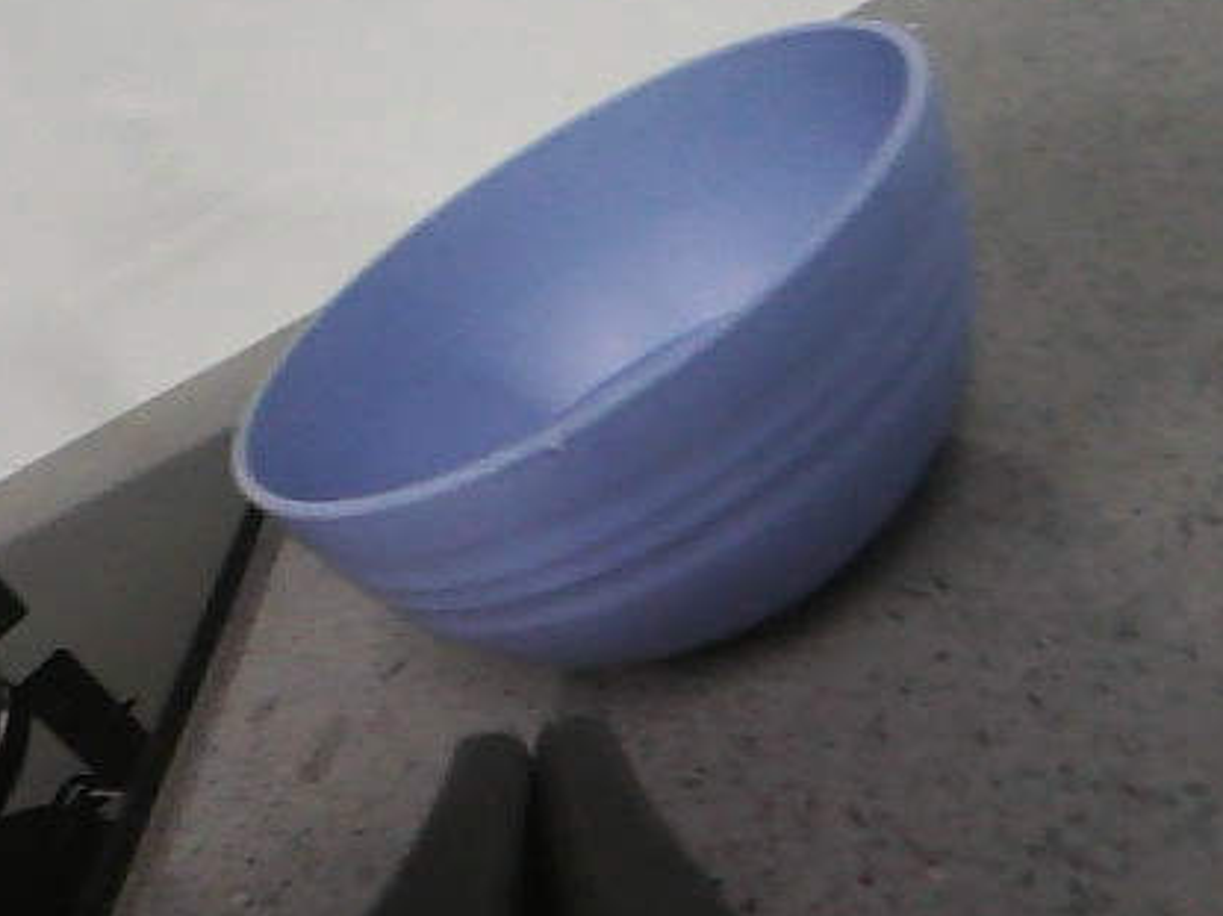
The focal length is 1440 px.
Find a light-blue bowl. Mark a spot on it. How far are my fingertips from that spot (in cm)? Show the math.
Where the fingertips would meet: at (547, 834), depth: about 11.7 cm
Light-blue bowl: at (632, 399), depth: about 20.5 cm
Forward = object depth - fingertip depth = 20.5 - 11.7 = 8.8 cm
Right of the fingertips: about 1.3 cm
Down from the fingertips: about -3.8 cm
Distance = sqrt(forward^2 + right^2 + down^2) = sqrt(8.8^2 + 1.3^2 + (-3.8)^2) = 9.7 cm
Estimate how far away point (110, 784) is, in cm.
35.0
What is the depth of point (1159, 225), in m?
0.307
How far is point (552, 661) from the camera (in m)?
0.257
